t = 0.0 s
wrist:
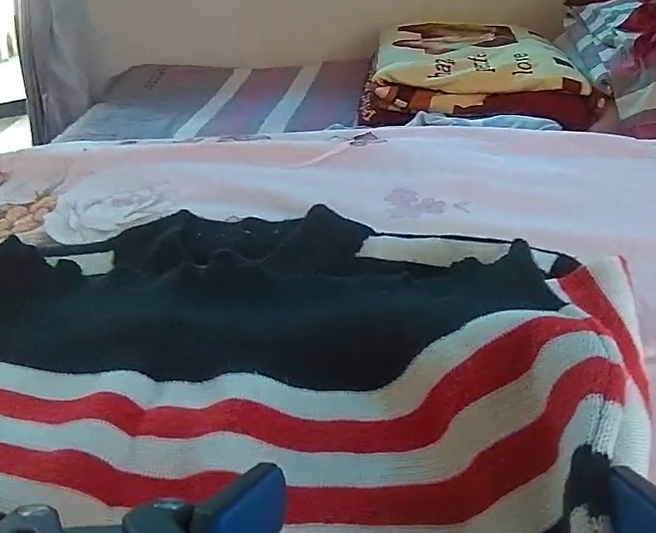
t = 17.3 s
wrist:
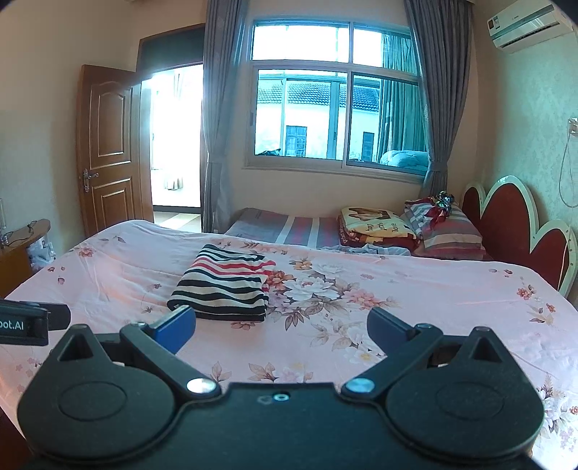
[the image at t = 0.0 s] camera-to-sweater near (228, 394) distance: 24.6 centimetres
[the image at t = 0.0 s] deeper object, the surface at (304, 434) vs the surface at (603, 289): the surface at (603, 289)
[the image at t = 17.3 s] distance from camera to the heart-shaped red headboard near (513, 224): 125.7 centimetres
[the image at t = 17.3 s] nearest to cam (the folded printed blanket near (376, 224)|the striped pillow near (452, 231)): the striped pillow
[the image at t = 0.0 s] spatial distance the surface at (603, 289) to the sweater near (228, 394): 18.4 centimetres
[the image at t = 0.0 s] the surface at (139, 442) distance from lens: 23.0 centimetres
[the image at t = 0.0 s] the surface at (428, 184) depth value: 43.0 centimetres
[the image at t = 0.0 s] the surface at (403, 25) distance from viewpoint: 170.3 centimetres
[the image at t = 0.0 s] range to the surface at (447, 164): 45.4 centimetres
